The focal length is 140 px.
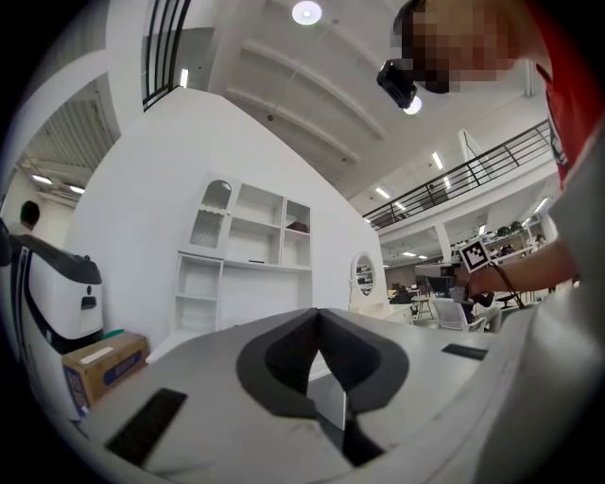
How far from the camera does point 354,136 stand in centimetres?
364.5

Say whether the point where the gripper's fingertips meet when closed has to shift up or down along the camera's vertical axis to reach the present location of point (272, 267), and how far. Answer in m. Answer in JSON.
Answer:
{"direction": "down", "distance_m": 0.138}

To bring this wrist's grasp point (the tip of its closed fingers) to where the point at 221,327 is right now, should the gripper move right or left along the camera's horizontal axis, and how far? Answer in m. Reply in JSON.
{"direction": "left", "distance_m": 0.607}

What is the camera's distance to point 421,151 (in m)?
3.018

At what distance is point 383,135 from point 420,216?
274.4 centimetres

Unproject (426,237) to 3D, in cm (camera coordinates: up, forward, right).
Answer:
(11.5, 426.7, 430.5)

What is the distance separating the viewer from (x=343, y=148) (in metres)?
3.966

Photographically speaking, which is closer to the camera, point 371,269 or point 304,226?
point 304,226

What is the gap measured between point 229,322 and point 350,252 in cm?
153.2

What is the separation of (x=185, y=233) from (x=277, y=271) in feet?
2.452

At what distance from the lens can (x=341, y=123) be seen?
3.267m

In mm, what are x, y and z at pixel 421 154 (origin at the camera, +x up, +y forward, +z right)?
(2453, 3032, 3223)

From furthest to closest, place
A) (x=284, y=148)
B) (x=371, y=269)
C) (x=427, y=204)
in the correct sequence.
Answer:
(x=427, y=204), (x=371, y=269), (x=284, y=148)

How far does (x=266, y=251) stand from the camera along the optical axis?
1198 mm

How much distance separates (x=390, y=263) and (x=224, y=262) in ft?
25.017

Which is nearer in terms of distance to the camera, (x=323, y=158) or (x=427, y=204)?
(x=427, y=204)

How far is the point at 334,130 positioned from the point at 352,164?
1.500m

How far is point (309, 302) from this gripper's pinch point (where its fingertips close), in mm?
1077

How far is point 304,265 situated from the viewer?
1213 mm

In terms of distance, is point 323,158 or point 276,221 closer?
point 276,221

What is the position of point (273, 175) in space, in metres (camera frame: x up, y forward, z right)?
(0.723, 1.466, -0.369)

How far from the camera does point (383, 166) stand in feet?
13.184

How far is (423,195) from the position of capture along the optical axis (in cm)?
345.4

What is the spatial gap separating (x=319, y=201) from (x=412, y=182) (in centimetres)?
483.1

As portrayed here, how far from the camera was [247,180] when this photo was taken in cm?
125.6

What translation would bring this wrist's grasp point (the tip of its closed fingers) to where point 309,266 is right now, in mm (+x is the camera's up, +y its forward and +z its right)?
(-155, 1054, 11)

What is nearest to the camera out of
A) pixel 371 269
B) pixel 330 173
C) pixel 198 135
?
pixel 198 135
